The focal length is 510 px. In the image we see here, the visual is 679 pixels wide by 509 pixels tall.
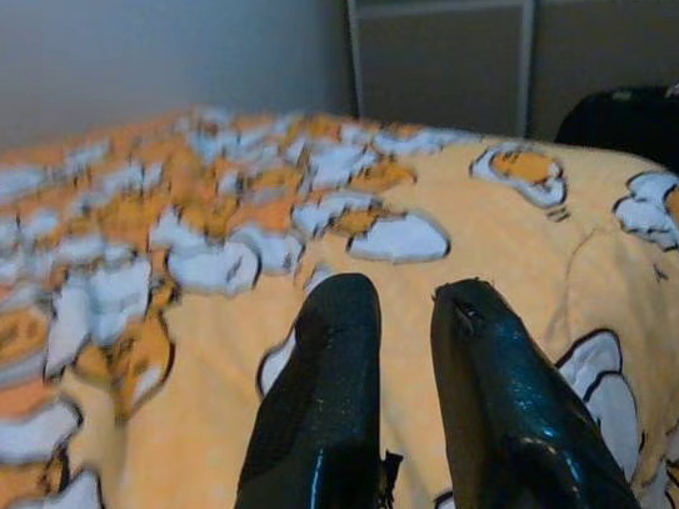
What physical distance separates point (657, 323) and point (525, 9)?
3.606 feet

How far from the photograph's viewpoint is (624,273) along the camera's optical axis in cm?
53.6

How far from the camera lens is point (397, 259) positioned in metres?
0.559

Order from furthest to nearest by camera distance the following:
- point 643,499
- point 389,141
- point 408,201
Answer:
point 389,141 > point 408,201 > point 643,499

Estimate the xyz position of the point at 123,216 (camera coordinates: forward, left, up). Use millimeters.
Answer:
(772, 320, 55)

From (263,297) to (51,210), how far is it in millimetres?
507

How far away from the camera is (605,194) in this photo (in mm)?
657

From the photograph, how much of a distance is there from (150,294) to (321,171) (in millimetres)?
370

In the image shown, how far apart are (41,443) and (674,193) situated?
789mm

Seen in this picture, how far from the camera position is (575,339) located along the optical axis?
0.454 m

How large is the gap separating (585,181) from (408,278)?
0.339 meters

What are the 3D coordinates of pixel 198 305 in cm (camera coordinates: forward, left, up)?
(51.5, 14.0, -5.2)

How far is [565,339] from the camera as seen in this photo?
45.1 centimetres

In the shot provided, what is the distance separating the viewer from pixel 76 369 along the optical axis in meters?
0.441

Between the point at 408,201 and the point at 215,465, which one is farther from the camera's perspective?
the point at 408,201

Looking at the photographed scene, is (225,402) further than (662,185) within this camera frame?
No

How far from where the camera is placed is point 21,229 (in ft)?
2.554

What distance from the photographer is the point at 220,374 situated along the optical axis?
1.387 ft

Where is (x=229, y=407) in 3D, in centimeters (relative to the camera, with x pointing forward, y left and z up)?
(40.0, 8.5, -12.0)

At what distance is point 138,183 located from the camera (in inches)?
35.39

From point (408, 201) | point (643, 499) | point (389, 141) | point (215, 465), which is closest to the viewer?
point (215, 465)

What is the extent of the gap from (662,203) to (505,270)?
30.2cm

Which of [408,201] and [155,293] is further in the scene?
[408,201]
